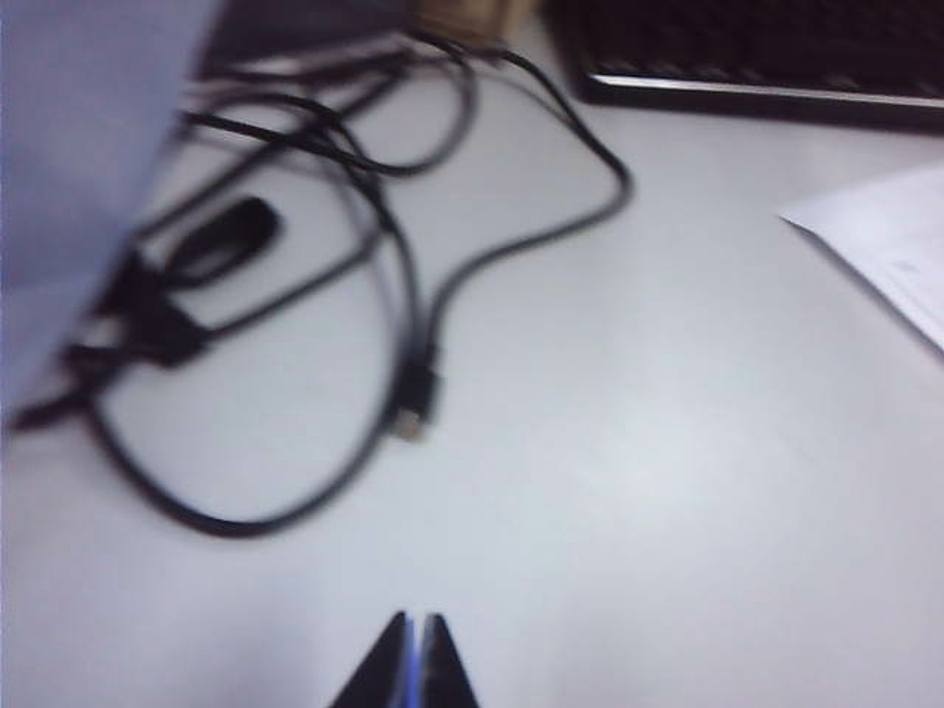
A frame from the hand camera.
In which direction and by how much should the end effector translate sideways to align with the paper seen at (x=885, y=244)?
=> 18.0 cm right.
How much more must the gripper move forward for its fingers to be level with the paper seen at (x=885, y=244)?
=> 21.4 cm.
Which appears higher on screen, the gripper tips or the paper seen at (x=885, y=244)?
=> The paper seen at (x=885, y=244).
